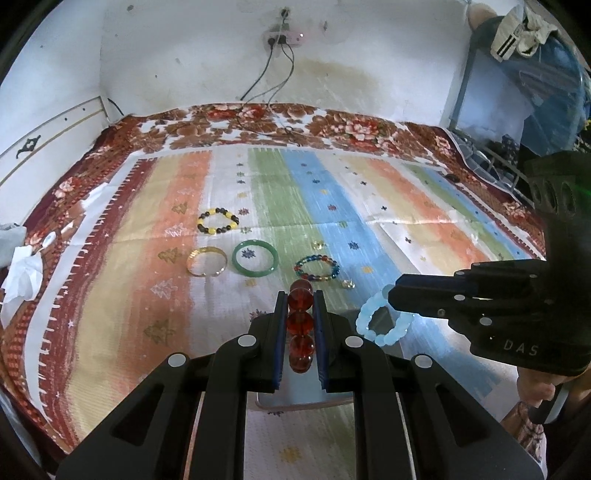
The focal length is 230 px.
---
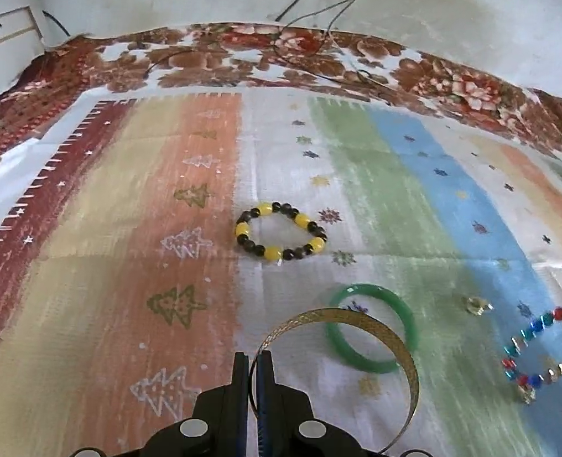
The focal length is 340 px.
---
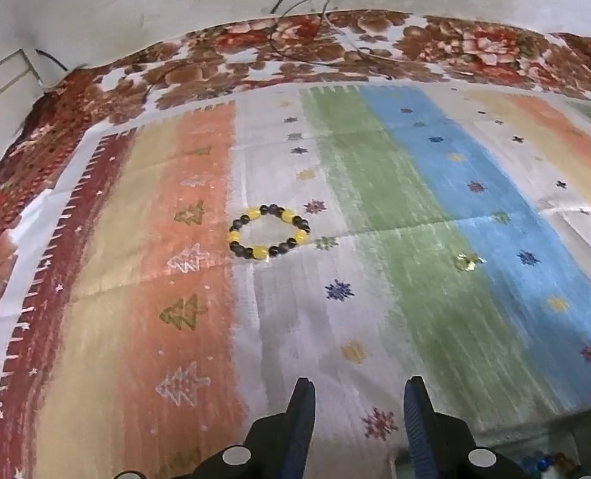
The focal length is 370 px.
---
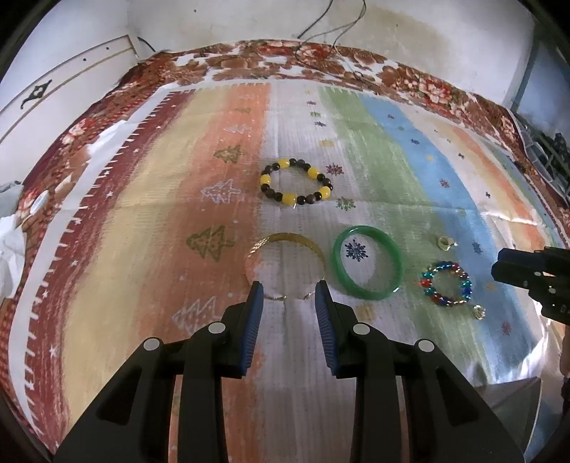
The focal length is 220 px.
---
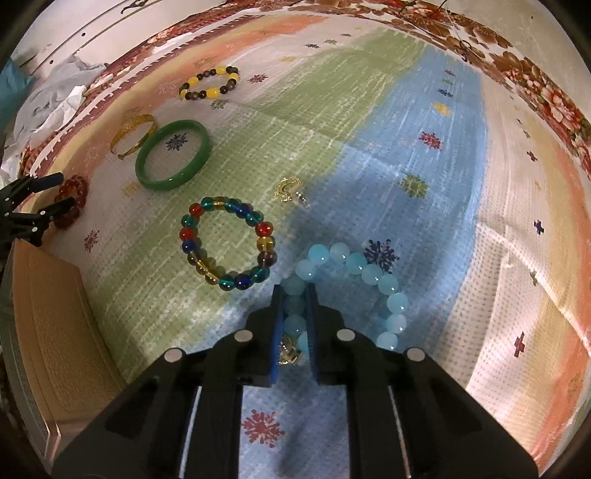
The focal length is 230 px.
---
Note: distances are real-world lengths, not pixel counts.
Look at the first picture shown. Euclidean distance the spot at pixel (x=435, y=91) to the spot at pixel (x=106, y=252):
174.4 cm
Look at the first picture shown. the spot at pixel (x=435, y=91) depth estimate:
102.7 cm
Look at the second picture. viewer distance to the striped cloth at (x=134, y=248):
27.0 cm
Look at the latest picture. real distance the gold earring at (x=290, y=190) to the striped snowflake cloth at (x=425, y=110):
16.6 cm
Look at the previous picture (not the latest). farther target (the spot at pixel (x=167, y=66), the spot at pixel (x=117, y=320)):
The spot at pixel (x=167, y=66)
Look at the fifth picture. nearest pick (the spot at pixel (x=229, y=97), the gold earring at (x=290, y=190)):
The gold earring at (x=290, y=190)
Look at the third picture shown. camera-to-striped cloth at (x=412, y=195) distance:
39.0 cm
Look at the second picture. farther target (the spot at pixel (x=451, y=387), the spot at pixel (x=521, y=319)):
The spot at pixel (x=521, y=319)
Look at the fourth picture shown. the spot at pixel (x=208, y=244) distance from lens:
18.4 cm
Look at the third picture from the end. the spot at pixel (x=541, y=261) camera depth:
30.0 cm
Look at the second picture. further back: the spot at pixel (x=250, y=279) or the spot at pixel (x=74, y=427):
The spot at pixel (x=250, y=279)
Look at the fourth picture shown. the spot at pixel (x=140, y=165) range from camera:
24.9 cm
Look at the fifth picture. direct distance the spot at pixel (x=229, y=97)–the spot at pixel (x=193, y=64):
16.7 cm
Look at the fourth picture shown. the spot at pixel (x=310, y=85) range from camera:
46.6 cm
